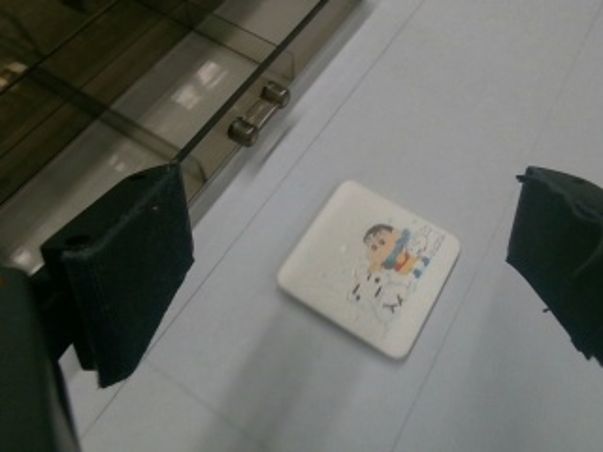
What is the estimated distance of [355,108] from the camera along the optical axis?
20.2 centimetres

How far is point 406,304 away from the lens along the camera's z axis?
0.513 ft

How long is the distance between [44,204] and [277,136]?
106 millimetres

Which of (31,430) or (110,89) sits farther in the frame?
(110,89)

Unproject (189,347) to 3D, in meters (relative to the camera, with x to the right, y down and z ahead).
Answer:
(-0.042, 0.046, 0.156)

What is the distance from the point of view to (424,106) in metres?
0.202

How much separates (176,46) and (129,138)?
0.203ft

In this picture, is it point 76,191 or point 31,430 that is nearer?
point 31,430

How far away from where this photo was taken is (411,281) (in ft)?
0.525

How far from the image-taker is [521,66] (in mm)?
214

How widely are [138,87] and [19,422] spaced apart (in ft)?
0.642

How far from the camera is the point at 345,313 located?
157 mm

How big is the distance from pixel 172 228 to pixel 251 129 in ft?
0.313

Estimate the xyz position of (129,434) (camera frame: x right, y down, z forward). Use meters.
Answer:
(-0.059, 0.072, 0.144)

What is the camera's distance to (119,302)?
0.073 meters

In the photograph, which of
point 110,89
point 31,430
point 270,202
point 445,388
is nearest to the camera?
point 31,430

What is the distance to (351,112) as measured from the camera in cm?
20.1

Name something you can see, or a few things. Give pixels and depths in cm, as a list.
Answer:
- cartoon coaster (370, 266): 16.3 cm
